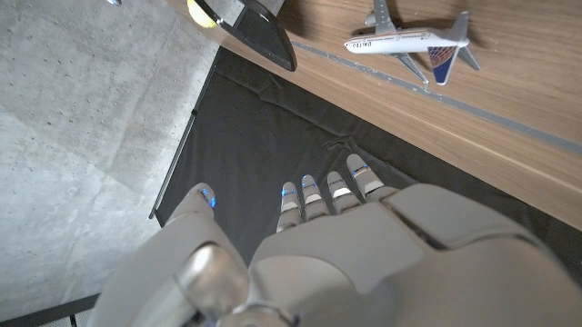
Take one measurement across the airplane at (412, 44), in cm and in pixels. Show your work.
Real span ≈ 11.6 cm
Endpoints: (353, 36), (470, 52)
Apparent span = √((470 - 353)² + (52 - 36)²) = 118 px
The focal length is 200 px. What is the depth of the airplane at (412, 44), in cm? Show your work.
Depth = focal length · real span / apparent span = 200 · 11.6 / 118 = 19.7 cm
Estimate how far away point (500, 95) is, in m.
0.20
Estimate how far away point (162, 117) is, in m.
1.02
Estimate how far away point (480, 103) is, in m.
0.22
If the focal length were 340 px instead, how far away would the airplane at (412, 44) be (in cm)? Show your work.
Depth = focal length · real span / apparent span = 340 · 11.6 / 118 = 33.4 cm
